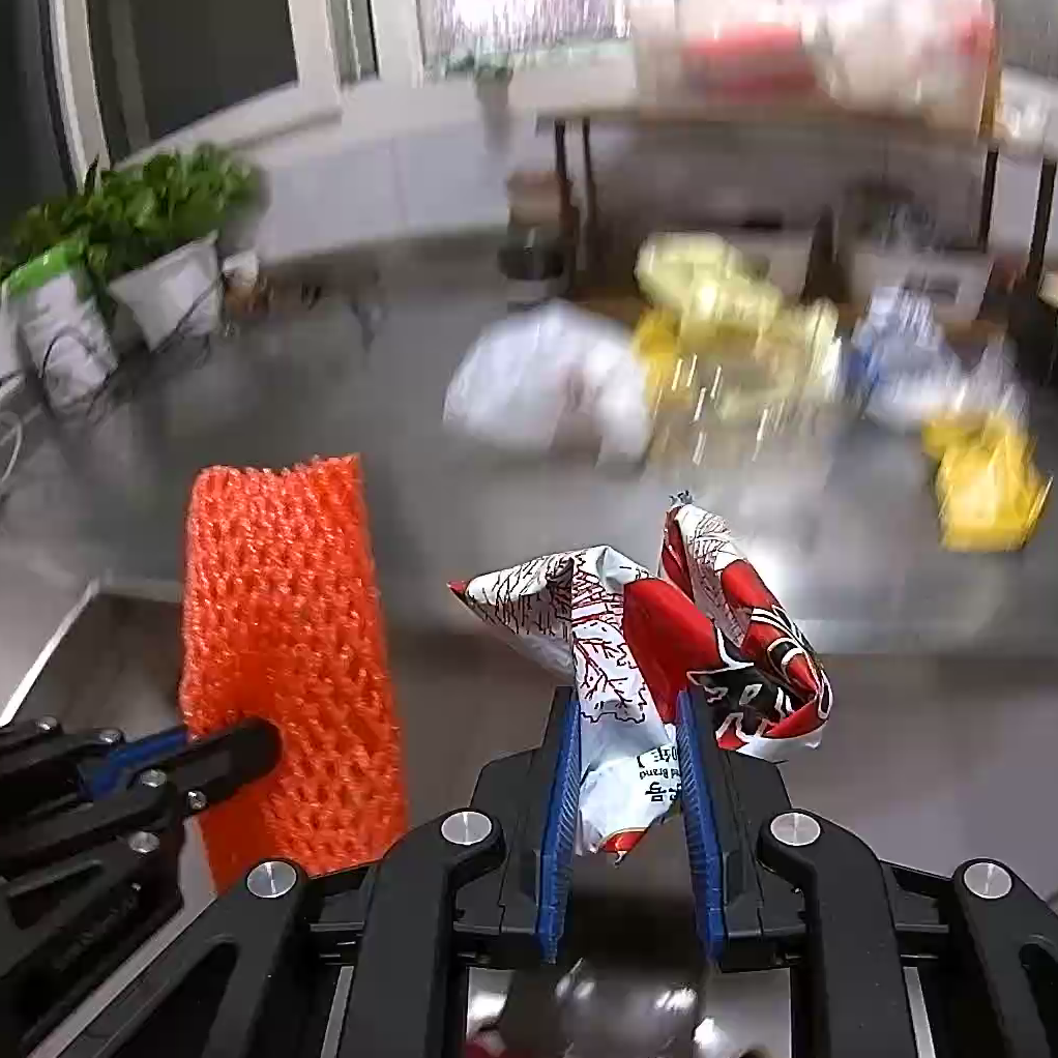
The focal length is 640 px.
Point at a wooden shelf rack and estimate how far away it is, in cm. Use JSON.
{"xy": [789, 118], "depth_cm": 41.6}
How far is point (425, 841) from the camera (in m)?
0.07
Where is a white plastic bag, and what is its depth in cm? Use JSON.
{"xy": [541, 381], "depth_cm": 34.3}
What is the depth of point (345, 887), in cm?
7.0
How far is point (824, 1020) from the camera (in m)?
0.05
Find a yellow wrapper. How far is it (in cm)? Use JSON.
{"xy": [987, 485], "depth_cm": 30.8}
